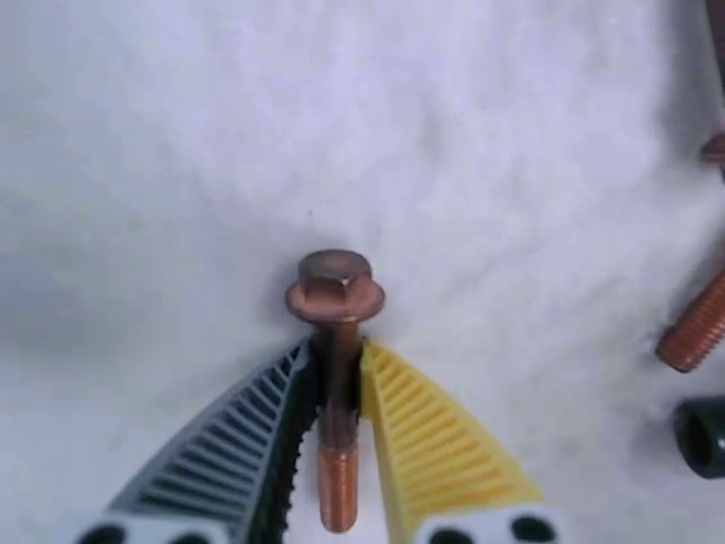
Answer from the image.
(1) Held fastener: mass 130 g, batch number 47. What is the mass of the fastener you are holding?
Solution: Its mass is 130 g.
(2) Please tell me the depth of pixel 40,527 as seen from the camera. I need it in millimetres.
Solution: Approx. 149 mm.
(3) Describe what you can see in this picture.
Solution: A gripper with one dark grey and one yellow ribbed finger holds a copper-coloured flanged bolt over a whitish surface, with more copper-coloured hardware and a black cylindrical piece at the right edge.
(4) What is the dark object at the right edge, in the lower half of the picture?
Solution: A black, hollow cylindrical piece
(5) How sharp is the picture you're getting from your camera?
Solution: It is rather soft and slightly blurry, with little fine detail.
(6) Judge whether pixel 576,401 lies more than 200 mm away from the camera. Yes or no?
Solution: No.
